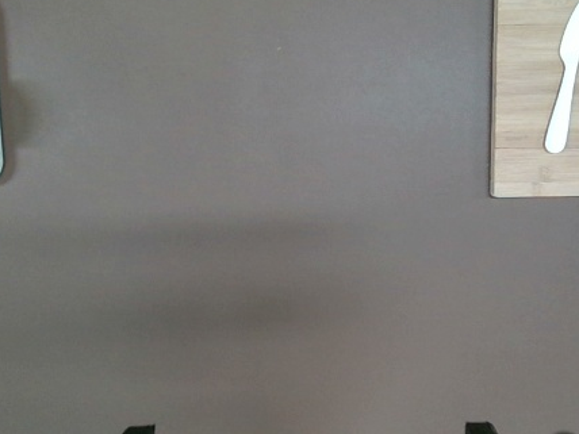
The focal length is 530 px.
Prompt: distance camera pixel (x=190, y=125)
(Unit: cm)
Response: It's about 61.8 cm away.

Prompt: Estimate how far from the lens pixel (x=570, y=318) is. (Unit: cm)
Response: 59.7 cm.

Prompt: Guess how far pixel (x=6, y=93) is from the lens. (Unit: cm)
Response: The depth is 63.7 cm.

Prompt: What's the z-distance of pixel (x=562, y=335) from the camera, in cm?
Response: It's about 60.1 cm away.

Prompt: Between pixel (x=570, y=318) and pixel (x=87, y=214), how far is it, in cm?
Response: approx 59.3 cm

